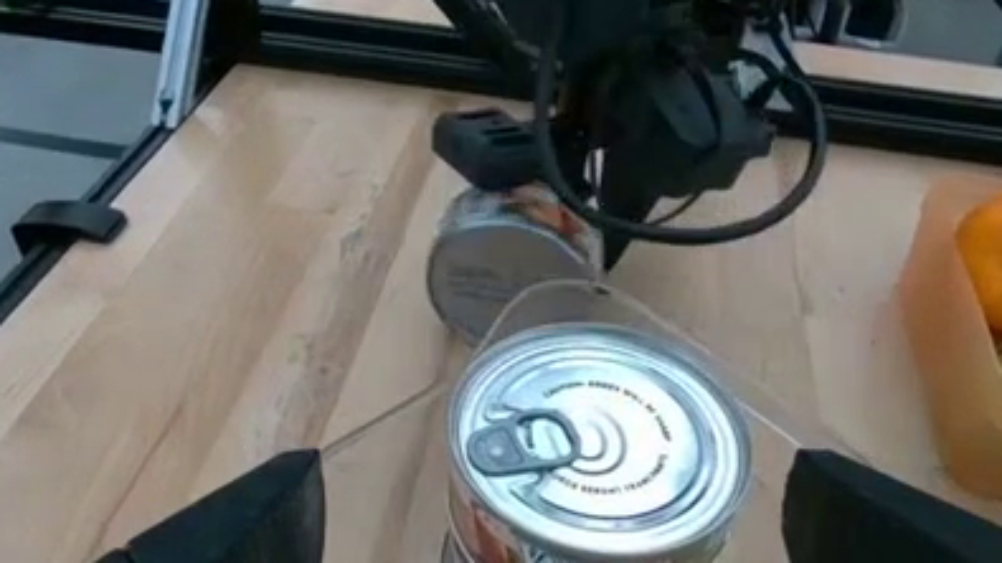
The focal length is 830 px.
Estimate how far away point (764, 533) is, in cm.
34.9
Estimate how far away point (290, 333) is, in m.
0.424
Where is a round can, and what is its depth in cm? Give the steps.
Position in the image: (599, 432)
Edge pixels: (452, 470), (747, 470)
Apparent span = 747 - 452 = 295 px
Real span ≈ 7.5 cm
Distance = focal length · real span / apparent span = 830 · 7.5 / 295 = 21.1 cm
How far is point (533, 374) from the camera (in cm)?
23.4
